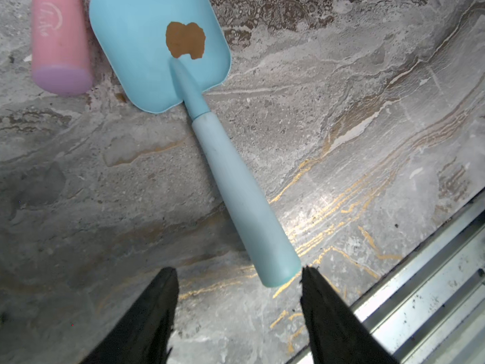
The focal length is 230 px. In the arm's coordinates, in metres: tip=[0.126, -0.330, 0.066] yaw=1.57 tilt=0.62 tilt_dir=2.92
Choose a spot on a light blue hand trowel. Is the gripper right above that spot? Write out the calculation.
Light blue hand trowel: pixel (238, 187)
Where the gripper would land: (228, 247)
Offset right in the picture ≈ 0.003 m
Offset up in the picture ≈ 0.038 m
Picture right, in the arm's axes = (cos(yaw), sin(yaw)) = (cos(1.57), sin(1.57)) = (0.001, 1.000)
Picture up, in the arm's axes = (-sin(yaw), cos(yaw)) = (-1.000, 0.001)
Move = offset right × picture right + offset up × picture up = 0.003 × (0.001, 1.000) + 0.038 × (-1.000, 0.001) = (-0.038, 0.003) m
Goal = tip + move = (0.126, -0.330) + (-0.038, 0.003) = (0.088, -0.327) m
Length of the move = √((-0.038)² + 0.003²) = 0.038 m
Lined up (within 0.02 m)? 0.038 ≥ 0.02, so no
